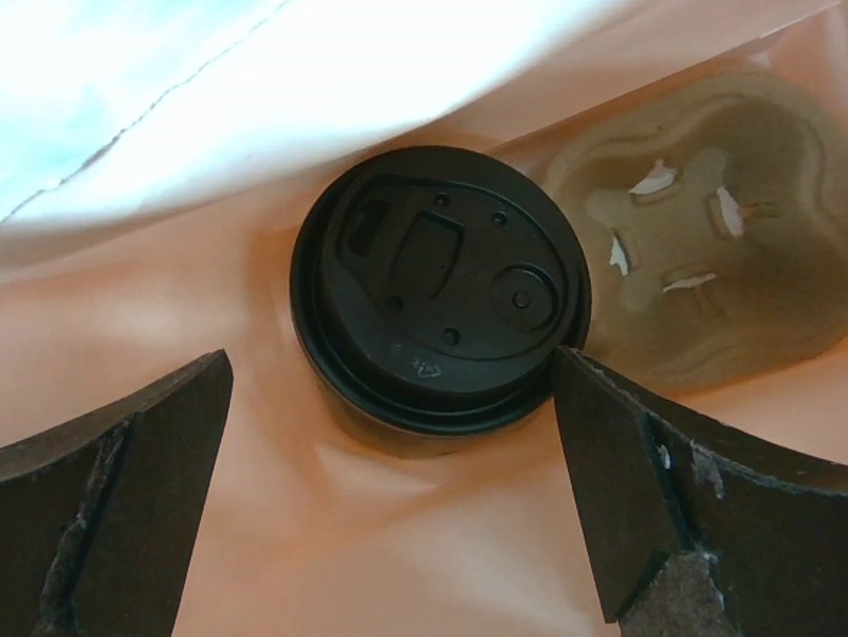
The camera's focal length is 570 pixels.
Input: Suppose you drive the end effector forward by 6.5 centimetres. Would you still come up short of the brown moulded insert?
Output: No.
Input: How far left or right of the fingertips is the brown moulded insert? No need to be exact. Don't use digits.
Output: Ten centimetres to the right.
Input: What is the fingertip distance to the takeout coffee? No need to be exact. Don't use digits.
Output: Two centimetres.
